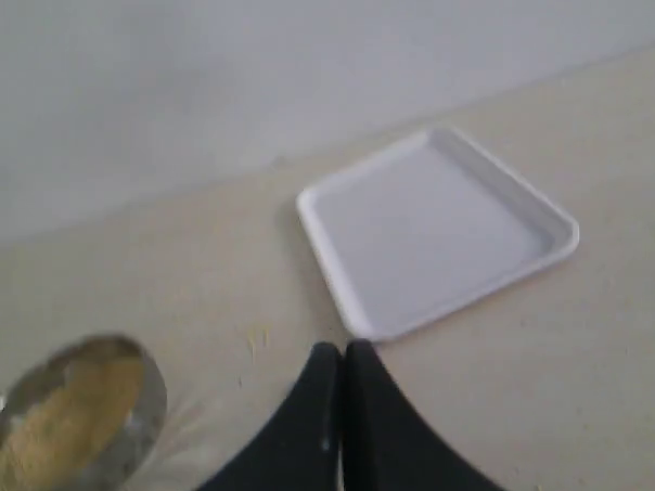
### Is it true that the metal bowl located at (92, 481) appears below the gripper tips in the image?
Yes.

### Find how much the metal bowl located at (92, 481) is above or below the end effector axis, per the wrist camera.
Approximately 19.7 cm down.

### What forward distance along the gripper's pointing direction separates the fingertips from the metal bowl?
17.1 cm more.

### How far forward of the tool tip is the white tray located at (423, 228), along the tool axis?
About 36.7 cm.

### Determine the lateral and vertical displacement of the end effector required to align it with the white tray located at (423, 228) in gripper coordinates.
Move the gripper 7.8 cm right and 9.3 cm down.

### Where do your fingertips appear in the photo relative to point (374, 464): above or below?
The fingertips appear above point (374, 464) in the photo.

